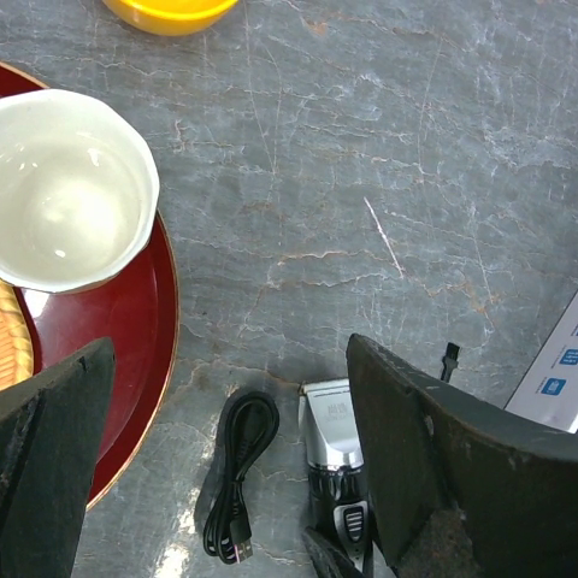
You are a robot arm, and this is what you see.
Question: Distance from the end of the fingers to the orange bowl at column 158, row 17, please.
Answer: 8.5 inches

